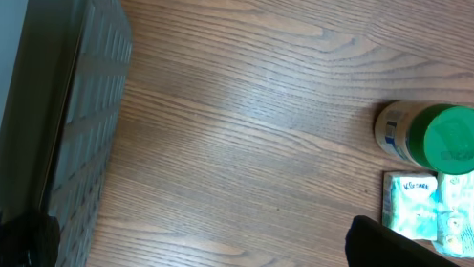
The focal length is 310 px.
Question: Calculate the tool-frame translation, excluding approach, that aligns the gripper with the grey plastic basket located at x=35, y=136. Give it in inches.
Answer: You'd move 2.0 in left and 0.9 in up.

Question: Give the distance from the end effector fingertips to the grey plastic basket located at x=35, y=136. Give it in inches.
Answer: That's about 2.3 in.

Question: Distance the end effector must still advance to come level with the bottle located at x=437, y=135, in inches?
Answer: 7.1 in from the fingertips.

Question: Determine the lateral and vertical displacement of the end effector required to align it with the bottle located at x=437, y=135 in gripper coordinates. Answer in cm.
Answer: It's 22.2 cm right and 6.8 cm down in the gripper's frame.

